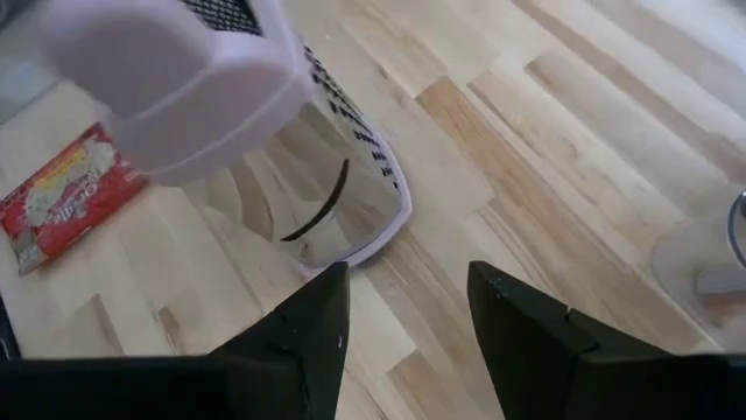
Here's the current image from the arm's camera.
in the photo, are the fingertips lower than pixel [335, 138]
Yes.
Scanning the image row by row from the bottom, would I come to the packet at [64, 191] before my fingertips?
No.
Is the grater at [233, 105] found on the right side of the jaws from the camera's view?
No.
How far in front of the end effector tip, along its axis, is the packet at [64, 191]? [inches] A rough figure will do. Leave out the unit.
10
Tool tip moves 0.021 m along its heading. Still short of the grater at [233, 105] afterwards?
Yes.
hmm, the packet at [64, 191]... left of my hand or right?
left
